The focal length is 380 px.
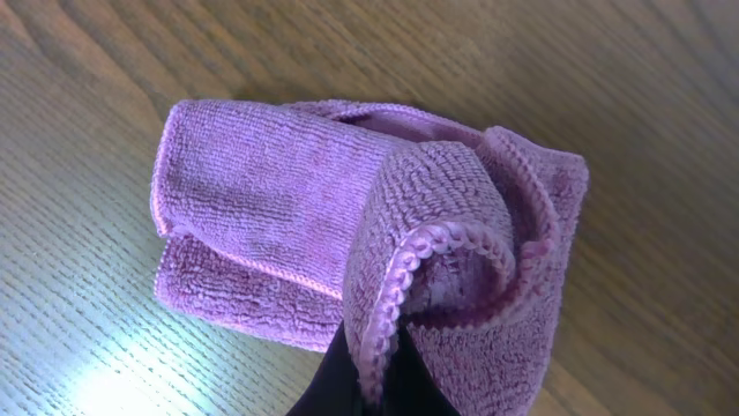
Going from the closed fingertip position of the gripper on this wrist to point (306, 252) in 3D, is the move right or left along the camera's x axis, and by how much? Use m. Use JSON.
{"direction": "left", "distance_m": 0.021}

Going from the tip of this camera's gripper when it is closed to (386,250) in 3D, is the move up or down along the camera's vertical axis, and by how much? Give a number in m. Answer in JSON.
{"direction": "up", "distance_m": 0.026}

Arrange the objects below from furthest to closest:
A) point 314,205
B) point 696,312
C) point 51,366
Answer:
1. point 696,312
2. point 51,366
3. point 314,205

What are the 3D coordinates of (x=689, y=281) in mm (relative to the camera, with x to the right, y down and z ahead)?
(164, 38, 188)

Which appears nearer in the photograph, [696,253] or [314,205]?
[314,205]

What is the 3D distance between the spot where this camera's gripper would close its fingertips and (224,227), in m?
0.069

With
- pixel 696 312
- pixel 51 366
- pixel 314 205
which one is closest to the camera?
pixel 314 205

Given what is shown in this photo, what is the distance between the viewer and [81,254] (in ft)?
0.537

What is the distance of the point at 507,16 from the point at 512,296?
0.495 feet

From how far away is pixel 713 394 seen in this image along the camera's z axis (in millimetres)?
186

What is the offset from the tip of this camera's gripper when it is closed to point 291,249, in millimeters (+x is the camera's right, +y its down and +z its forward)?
(-26, -20, 37)

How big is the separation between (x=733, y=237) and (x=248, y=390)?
252 millimetres

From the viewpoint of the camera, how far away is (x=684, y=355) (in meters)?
0.186

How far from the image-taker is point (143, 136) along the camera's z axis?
0.168m

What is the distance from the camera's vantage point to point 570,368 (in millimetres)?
180

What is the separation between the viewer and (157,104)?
16.9 cm

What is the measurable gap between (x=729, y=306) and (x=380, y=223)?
0.215 metres

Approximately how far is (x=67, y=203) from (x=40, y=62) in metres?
0.064

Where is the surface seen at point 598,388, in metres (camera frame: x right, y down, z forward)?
(0.114, 0.089, 0.181)

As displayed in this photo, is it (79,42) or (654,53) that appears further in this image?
(654,53)

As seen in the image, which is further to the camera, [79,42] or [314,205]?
[79,42]

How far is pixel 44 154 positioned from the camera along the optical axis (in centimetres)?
16.4

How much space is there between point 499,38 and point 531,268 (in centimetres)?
13.4

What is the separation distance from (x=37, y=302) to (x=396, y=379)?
17.9 centimetres

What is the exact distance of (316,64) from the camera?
0.580ft

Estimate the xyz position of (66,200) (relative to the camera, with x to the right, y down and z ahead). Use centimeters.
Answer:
(-13.3, -0.3, 16.4)

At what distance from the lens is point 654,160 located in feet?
0.621
